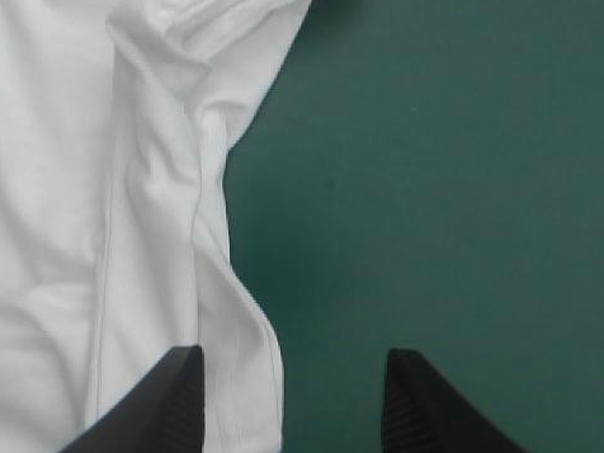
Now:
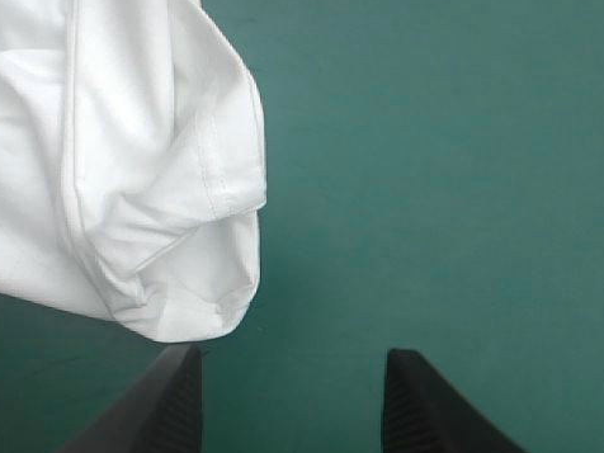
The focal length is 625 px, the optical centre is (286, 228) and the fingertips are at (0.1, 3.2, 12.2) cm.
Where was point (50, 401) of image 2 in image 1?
out of view
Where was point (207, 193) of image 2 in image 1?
[223, 451]
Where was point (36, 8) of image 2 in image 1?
[68, 244]
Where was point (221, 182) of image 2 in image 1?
[238, 441]
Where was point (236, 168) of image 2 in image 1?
[253, 429]
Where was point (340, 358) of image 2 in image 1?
out of view
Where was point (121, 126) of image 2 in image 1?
[144, 360]
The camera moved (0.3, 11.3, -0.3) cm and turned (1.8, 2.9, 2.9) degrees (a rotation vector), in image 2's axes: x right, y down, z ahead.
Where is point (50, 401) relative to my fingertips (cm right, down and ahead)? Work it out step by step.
Same point in image 1: out of view, so can't triangulate
Depth by eye ≈ 27.1 cm
Right of the camera = (x − centre x) × depth / focal length = (50 − 286) × 27.1 / 625 = -10.2 cm
Down from the camera = (y − centre y) × depth / focal length = (401 − 228) × 27.1 / 625 = 7.5 cm
Offset = (right, down, depth) − fingertips = (-10.2, 7.5, 27.1) − (0.1, 3.2, 12.2) = (-10.3, 4.3, 14.9) cm
Between the fingers? no
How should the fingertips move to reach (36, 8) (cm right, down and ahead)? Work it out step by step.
Same point in image 1: (68, 244)
Lens distortion: small
Corrected for the turn = (68, 244) rotated by (-1.8, -2.9, -2.9) degrees = (33, 276)
Disparity in y = 276 − 8 = 268 px
Pixels from centre = 276 − 228 = 48 px
Depth = (focal length × move down − pixels from centre × move ahead) / disparity = (625 × 11.3 − 48 × (-0.3)) / 268 = (7062.5 − (-14.4)) / 268 = 7076.9 / 268 = 26.4 cm
Right of the camera ≈ -10.4 cm
Down from the camera ≈ -9.2 cm
Offset = (right, down, depth) − fingertips = (-10.4, -9.2, 26.4) − (0.1, 3.2, 12.2) = (-10.5, -12.4, 14.2) cm
Between the fingers? no
